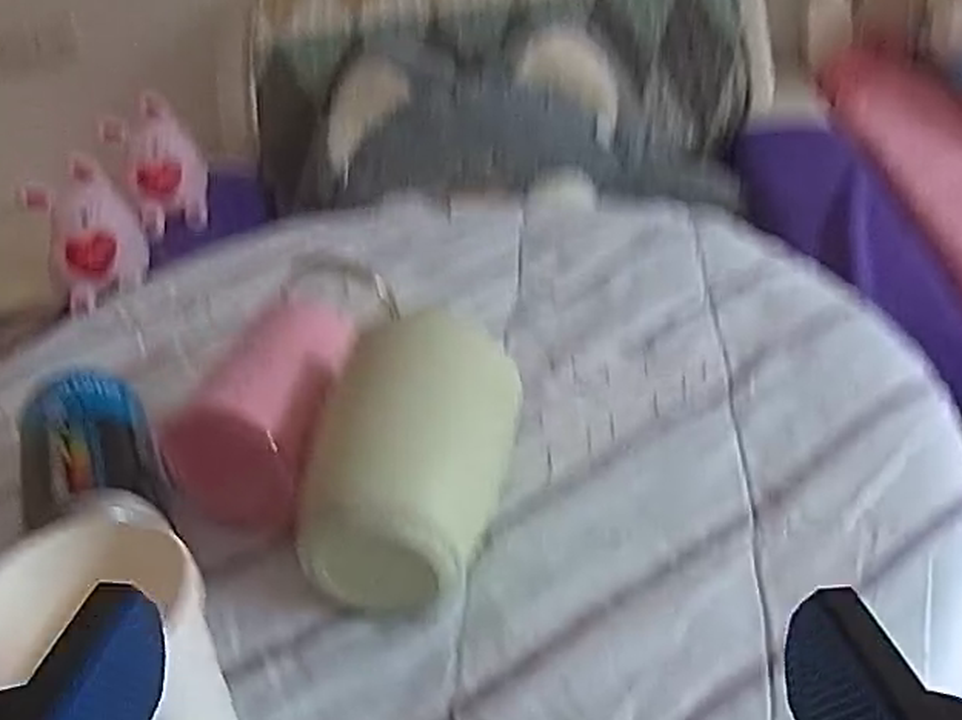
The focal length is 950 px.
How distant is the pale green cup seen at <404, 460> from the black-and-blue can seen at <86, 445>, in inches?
around 5.3 in

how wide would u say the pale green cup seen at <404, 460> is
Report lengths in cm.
around 7.4 cm

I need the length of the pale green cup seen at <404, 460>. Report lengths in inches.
around 4.9 in

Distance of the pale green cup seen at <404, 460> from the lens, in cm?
around 33.1 cm

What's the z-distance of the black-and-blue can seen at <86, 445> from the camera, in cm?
around 36.3 cm

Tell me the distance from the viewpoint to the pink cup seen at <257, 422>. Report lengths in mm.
around 371 mm

